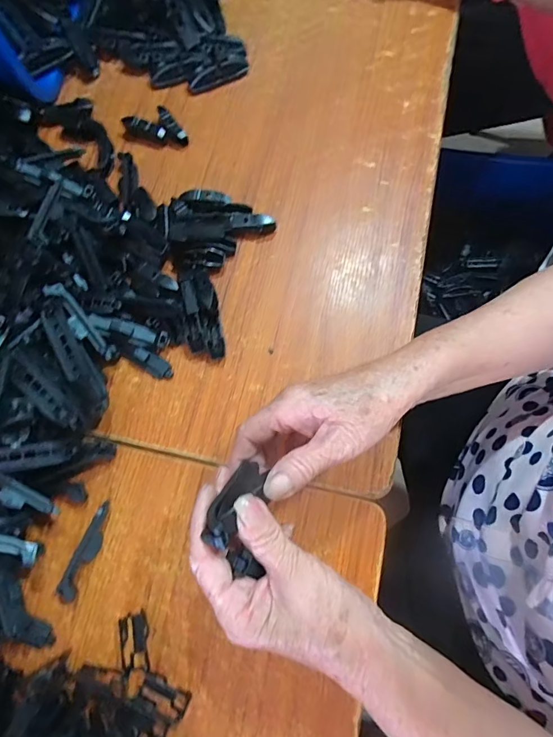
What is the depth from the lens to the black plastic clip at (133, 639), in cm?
31.4
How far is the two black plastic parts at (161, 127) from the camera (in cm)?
44.4
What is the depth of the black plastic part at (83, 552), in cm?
33.1
